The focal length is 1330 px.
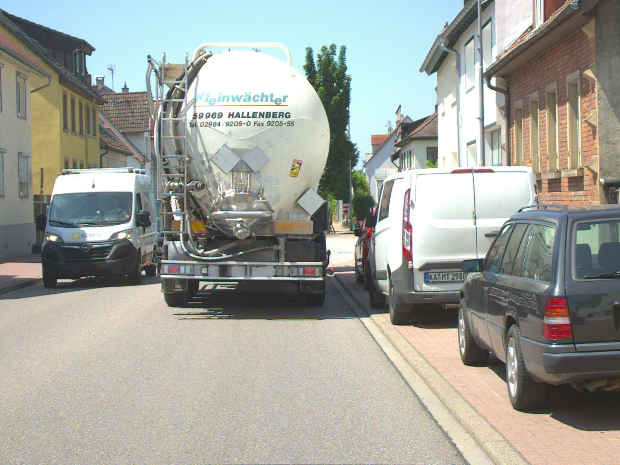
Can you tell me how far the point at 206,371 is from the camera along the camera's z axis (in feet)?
41.0

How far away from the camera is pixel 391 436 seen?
899 centimetres

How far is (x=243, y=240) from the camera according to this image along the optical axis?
2086 centimetres

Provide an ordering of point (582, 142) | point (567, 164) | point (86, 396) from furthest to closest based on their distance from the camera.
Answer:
point (567, 164)
point (582, 142)
point (86, 396)

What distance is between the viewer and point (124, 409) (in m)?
10.3

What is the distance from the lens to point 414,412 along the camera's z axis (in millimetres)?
10072

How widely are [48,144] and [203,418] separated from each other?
45.2m

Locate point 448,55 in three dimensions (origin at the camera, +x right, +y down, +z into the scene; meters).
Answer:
(4.64, -5.92, 44.66)

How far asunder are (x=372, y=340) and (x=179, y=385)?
449 cm

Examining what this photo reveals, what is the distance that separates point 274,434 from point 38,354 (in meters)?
5.78

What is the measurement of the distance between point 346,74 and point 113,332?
49393 mm

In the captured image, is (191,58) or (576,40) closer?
(191,58)

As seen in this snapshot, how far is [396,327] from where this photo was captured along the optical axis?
16778mm

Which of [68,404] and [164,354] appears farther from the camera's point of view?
[164,354]

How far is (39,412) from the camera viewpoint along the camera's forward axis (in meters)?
9.93

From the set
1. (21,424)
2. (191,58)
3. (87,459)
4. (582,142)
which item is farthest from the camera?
(582,142)

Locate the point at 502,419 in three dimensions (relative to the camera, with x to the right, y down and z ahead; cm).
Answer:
(137, 132, 947)

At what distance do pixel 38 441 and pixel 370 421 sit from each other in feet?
7.81

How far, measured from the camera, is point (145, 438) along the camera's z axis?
349 inches

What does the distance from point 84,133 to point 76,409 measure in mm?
47663

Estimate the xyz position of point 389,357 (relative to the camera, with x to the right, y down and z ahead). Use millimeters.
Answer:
(827, 1292, 13845)

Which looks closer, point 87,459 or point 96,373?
point 87,459

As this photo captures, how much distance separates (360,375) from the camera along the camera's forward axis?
485 inches
